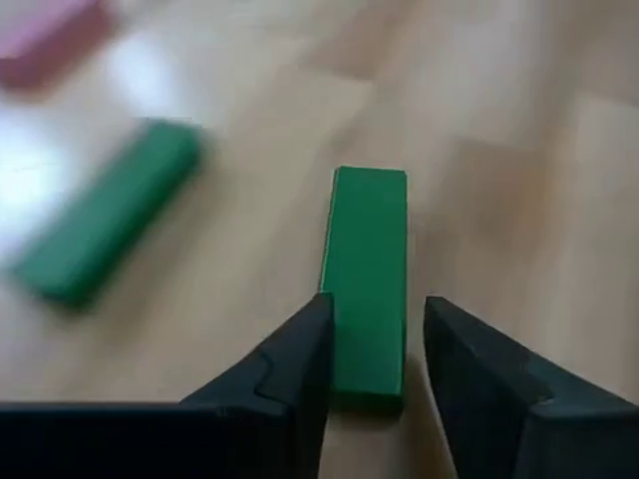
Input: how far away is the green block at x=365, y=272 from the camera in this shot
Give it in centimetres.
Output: Around 10.4 centimetres.
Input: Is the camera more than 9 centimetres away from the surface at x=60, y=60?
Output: Yes.
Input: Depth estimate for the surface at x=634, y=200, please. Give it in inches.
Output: Around 4.7 inches.
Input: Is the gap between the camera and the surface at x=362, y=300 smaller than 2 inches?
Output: No.
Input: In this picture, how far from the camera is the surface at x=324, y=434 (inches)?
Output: Around 3.6 inches.
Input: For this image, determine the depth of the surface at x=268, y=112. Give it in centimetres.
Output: Around 14.8 centimetres.
